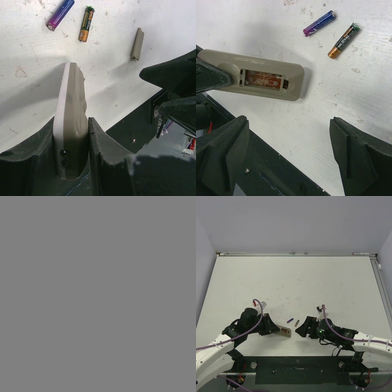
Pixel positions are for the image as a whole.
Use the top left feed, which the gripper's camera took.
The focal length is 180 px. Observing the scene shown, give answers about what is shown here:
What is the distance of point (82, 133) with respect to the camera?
4.07 inches

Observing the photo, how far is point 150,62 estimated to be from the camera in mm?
398

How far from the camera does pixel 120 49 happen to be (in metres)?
0.301

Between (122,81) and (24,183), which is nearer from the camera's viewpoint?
(24,183)

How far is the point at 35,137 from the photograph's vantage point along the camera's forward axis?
0.093m

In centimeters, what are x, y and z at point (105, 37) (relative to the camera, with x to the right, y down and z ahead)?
(1.1, -9.0, 26.7)

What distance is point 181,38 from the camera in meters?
0.506

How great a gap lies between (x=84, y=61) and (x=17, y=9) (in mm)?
107

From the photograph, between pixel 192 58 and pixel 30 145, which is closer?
pixel 30 145

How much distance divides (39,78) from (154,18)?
282 mm

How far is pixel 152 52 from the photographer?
0.394m

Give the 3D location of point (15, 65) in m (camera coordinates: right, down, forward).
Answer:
(-0.083, -0.033, 0.171)

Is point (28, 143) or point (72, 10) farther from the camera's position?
point (72, 10)

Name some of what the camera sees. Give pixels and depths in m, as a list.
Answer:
- beige battery cover (137, 44): 0.326 m

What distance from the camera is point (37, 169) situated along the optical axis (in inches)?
2.52

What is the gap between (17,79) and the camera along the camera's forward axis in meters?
0.176

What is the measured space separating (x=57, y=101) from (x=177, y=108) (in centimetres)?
13.8

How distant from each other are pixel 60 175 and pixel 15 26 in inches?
5.56
